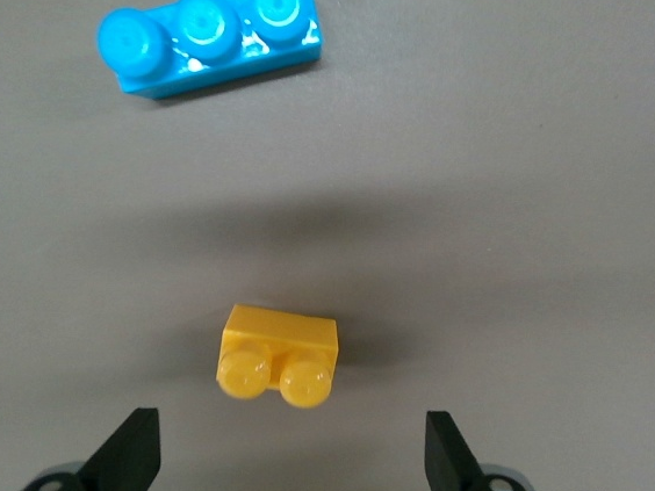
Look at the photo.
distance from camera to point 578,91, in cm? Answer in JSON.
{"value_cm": 25}
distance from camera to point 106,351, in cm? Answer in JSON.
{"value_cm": 27}
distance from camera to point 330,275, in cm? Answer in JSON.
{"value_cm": 27}
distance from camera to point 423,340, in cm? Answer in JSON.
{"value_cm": 28}
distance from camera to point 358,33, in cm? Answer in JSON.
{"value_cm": 24}
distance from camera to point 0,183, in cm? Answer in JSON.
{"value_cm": 25}
